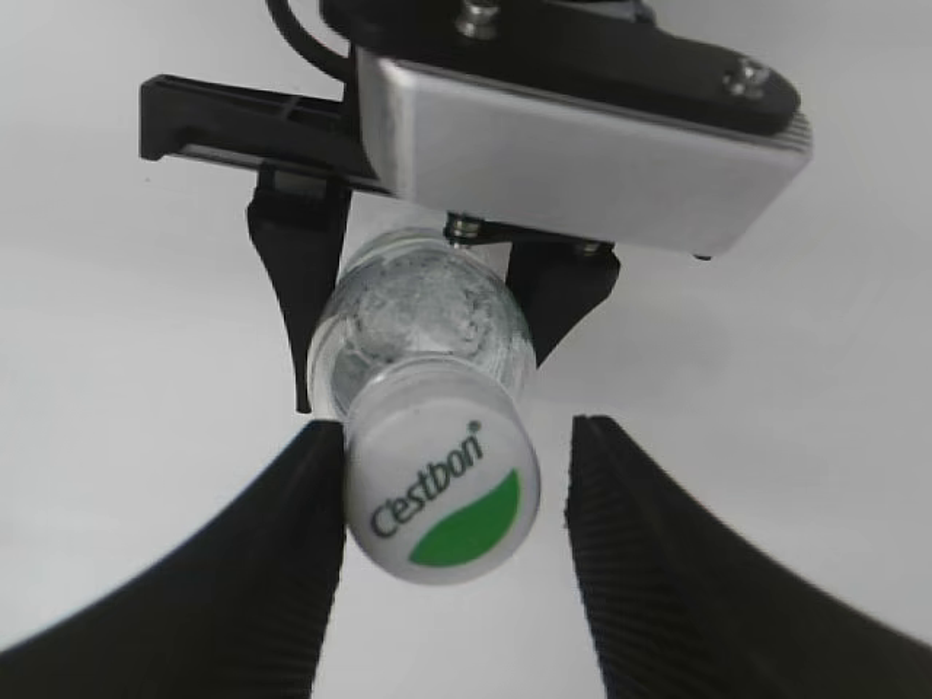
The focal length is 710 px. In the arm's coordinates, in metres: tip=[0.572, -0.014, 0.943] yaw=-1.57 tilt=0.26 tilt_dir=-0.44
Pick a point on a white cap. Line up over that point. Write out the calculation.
White cap: pixel (441, 475)
Spot straight below the gripper: (463, 473)
Offset right in the picture: about -0.005 m
Offset up in the picture: about 0.005 m
Picture right, in the arm's axes = (cos(yaw), sin(yaw)) = (cos(-1.57), sin(-1.57)) = (0.001, -1.000)
Picture up, in the arm's axes = (-sin(yaw), cos(yaw)) = (1.000, 0.001)
Move = offset right * picture right + offset up * picture up = -0.005 * (0.001, -1.000) + 0.005 * (1.000, 0.001) = (0.005, 0.005) m
New position = tip + move = (0.572, -0.014) + (0.005, 0.005) = (0.577, -0.009) m
Distance to move = sqrt(0.005^2 + 0.005^2) = 0.007 m
Lined up to begin with (within 0.02 m)? 0.007 < 0.02, so yes
